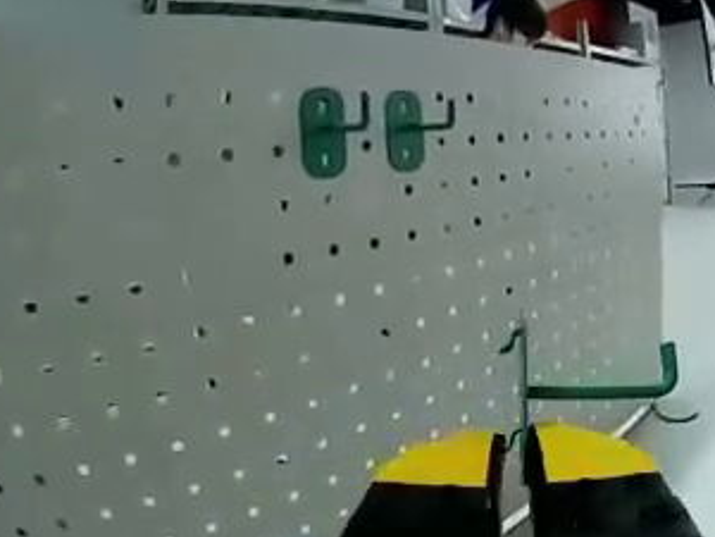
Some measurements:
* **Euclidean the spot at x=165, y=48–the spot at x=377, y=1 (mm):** 2582
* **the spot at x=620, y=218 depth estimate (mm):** 403
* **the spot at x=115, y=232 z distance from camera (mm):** 203
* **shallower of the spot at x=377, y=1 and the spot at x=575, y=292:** spot at x=575, y=292
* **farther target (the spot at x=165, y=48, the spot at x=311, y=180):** spot at x=311, y=180
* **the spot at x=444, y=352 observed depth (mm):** 309
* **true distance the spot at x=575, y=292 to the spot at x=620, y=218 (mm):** 91
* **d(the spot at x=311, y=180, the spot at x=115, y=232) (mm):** 100
